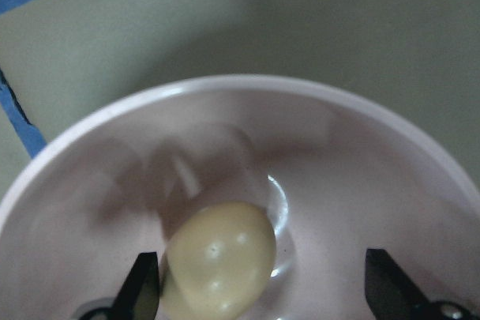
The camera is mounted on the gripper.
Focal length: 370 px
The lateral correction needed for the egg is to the left.
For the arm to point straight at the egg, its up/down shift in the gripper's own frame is 1.2 centimetres up.
